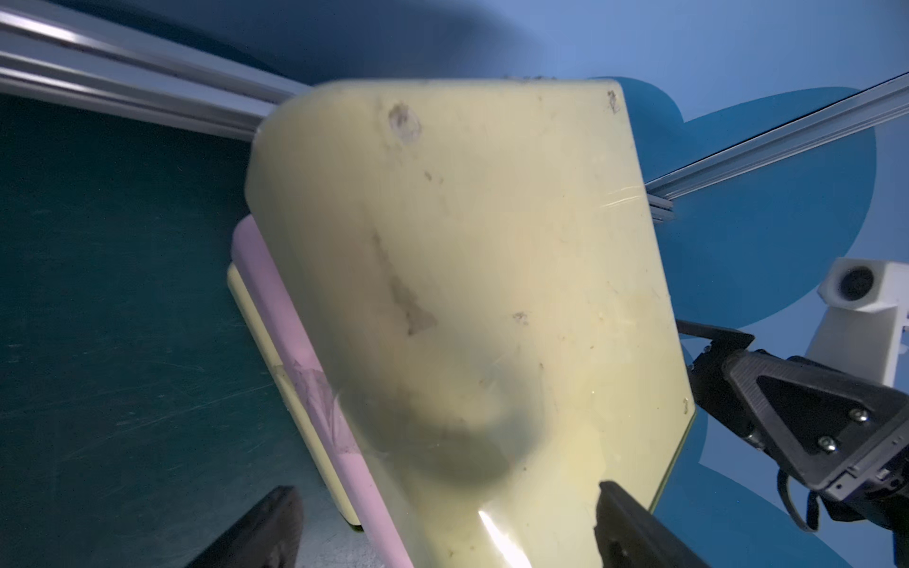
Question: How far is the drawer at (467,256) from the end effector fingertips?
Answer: 61 millimetres

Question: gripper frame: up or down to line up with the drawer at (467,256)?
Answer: up

